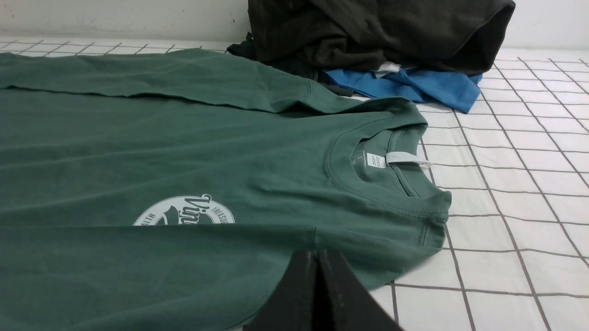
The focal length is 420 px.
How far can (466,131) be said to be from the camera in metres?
0.492

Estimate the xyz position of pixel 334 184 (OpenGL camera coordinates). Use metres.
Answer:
(0.030, -0.011, -0.402)

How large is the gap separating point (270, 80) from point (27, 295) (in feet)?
1.272

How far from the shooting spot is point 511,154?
450 millimetres

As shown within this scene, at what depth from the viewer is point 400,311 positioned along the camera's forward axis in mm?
285

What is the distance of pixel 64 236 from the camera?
34.6cm

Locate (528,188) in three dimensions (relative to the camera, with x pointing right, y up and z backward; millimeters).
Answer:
(214, -15, -400)

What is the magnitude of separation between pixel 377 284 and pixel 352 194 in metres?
0.101

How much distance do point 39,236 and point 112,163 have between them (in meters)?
0.109

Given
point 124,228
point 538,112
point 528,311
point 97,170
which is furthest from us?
point 538,112

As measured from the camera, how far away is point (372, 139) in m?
0.470

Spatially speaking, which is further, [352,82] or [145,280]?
[352,82]

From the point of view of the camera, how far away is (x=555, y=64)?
2.227 feet

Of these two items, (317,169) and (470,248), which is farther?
(317,169)

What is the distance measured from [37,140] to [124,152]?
100 mm

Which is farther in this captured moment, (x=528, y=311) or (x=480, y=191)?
(x=480, y=191)

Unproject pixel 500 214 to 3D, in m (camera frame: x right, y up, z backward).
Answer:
(0.173, -0.036, -0.367)

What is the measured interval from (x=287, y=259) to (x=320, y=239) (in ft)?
0.097

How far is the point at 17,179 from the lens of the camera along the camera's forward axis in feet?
1.344

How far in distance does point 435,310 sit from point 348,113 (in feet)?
0.943

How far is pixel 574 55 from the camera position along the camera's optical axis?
2.335 ft

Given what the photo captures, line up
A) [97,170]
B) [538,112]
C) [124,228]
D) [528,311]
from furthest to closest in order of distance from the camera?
[538,112], [97,170], [124,228], [528,311]

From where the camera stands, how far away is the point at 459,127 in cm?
50.1
